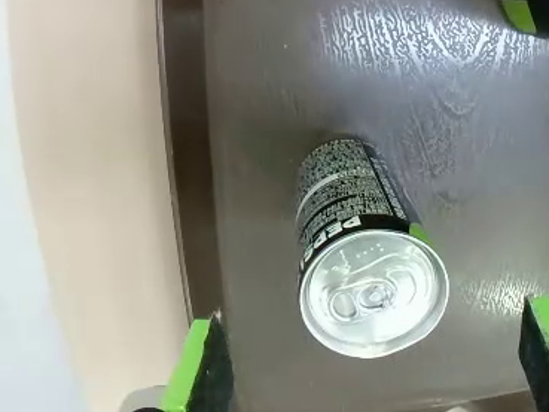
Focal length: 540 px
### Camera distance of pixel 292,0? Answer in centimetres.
Around 24.8 centimetres

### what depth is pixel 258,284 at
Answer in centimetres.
Around 31.4 centimetres

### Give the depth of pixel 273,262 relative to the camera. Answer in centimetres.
Around 30.8 centimetres

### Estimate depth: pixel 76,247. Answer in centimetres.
Around 30.5 centimetres

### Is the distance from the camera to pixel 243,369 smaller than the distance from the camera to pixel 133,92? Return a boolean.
False

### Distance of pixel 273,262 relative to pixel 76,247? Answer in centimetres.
Around 11.7 centimetres

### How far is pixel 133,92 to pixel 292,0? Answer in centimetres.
Around 9.3 centimetres

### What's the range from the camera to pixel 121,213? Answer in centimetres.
Around 29.6 centimetres

